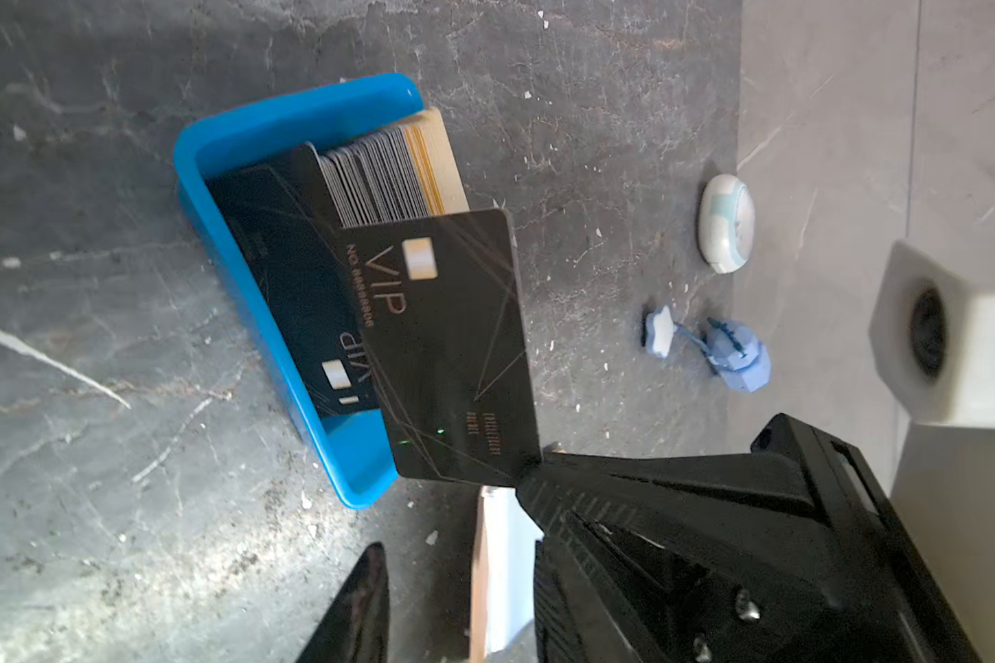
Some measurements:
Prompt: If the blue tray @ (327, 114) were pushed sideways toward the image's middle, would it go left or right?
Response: right

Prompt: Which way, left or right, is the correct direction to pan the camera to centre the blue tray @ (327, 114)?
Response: left

